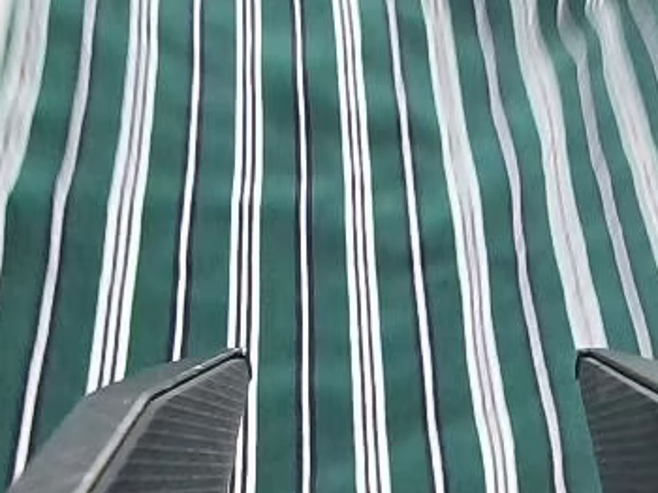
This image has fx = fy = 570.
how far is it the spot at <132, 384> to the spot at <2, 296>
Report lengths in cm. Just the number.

12.9

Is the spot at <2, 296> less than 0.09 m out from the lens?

no

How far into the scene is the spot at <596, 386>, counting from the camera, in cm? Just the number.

8.6

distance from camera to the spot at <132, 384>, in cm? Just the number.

7.9

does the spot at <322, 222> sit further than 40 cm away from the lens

no

